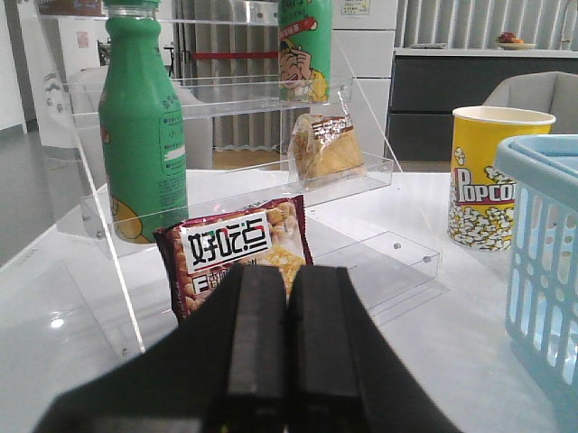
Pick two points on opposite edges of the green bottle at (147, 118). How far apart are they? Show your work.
True span ≈ 6.4 cm
Opposite edges: (100, 124), (182, 115)
Span in pixels = sqrt((182 - 100)^2 + (124 - 115)^2) = 82 px
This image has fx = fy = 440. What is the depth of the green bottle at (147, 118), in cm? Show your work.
Depth = focal length * true span / span in pixels = 440 * 6.4 / 82 = 34.3 cm
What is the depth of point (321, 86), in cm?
54.1
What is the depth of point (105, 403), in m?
0.062
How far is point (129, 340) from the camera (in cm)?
41.6
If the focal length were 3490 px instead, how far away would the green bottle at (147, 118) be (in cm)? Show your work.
Depth = focal length * true span / span in pixels = 3490 * 6.4 / 82 = 272.4 cm
